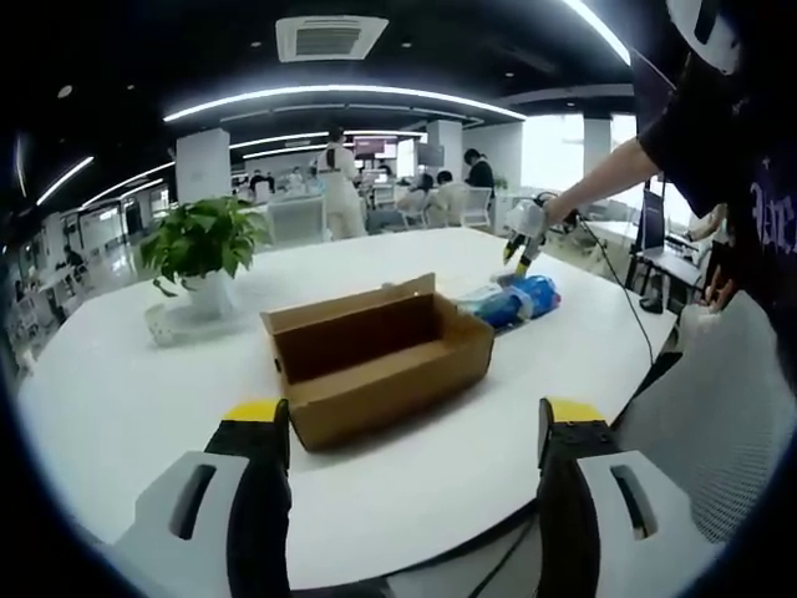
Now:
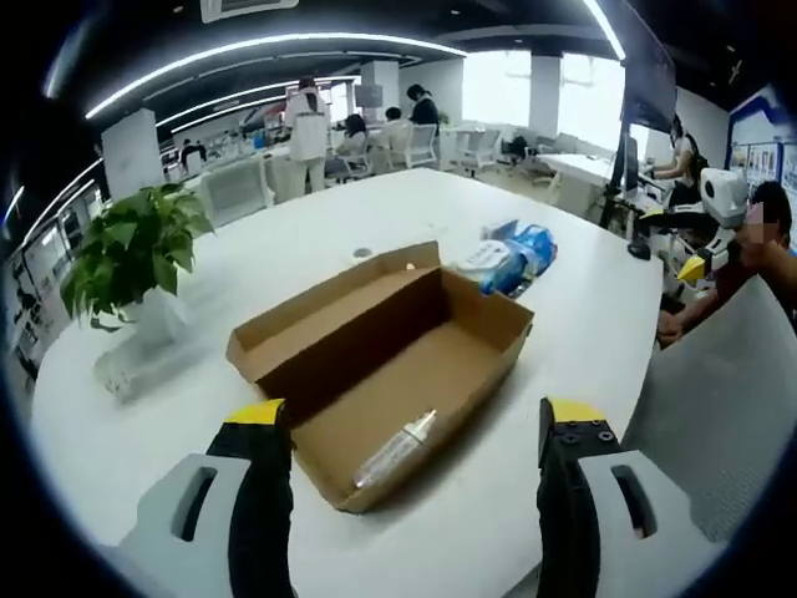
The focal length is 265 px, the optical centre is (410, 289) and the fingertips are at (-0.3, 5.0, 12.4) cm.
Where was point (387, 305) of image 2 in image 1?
[385, 312]
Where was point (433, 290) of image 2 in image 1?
[427, 311]
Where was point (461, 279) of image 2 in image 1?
[447, 303]
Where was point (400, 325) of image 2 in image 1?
[394, 331]
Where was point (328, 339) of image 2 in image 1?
[332, 324]
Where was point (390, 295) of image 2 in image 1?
[387, 304]
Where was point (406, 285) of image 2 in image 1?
[402, 301]
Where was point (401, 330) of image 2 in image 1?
[395, 336]
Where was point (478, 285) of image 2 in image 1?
[460, 309]
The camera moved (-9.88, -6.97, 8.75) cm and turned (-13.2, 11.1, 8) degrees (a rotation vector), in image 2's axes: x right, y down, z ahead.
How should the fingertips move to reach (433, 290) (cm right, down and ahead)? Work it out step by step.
Match in image 1: (427, 311)
Lens distortion: small
Corrected for the turn = (427, 311) rotated by (13.2, -11.1, -8) degrees = (374, 251)
Disparity in x = 374 − 433 = -59 px
Pixels from centre = 374 − 410 = -36 px
Depth = (focal length × move right − pixels from centre × move ahead) ÷ disparity = (265 × (-9.88) − (-36) × 8.75) ÷ (-59) = (-2618.2 − (-315)) ÷ (-59) = -2303.2 ÷ (-59) = 39.0 cm
Right of the camera = (x − centre x) × depth ÷ focal length = (433 − 410) × 39.0 ÷ 265 = 3.4 cm
Down from the camera = (y − centre y) × depth ÷ focal length = (290 − 289) × 39.0 ÷ 265 = 0.1 cm
Offset = (right, down, depth) − fingertips = (3.4, 0.1, 39.0) − (-0.3, 5.0, 12.4) = (3.7, -4.9, 26.6) cm
Is that point where the fingertips would close? no
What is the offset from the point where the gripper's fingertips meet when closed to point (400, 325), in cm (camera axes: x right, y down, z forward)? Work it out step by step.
Match in image 1: (394, 331)
Lens distortion: small
Corrected for the turn = (394, 331) rotated by (13.2, -11.1, -8) degrees = (343, 275)
Disparity in x = 343 − 400 = -57 px
Pixels from centre = 343 − 410 = -67 px
Depth = (focal length × move right − pixels from centre × move ahead) ÷ disparity = (265 × (-9.88) − (-67) × 8.75) ÷ (-57) = (-2618.2 − (-586.25)) ÷ (-57) = -2031.95 ÷ (-57) = 35.6 cm
Right of the camera = (x − centre x) × depth ÷ focal length = (400 − 410) × 35.6 ÷ 265 = -1.3 cm
Down from the camera = (y − centre y) × depth ÷ focal length = (325 − 289) × 35.6 ÷ 265 = 4.8 cm
Offset = (right, down, depth) − fingertips = (-1.3, 4.8, 35.6) − (-0.3, 5.0, 12.4) = (-1.0, -0.2, 23.2) cm
Is that point where the fingertips would close? no
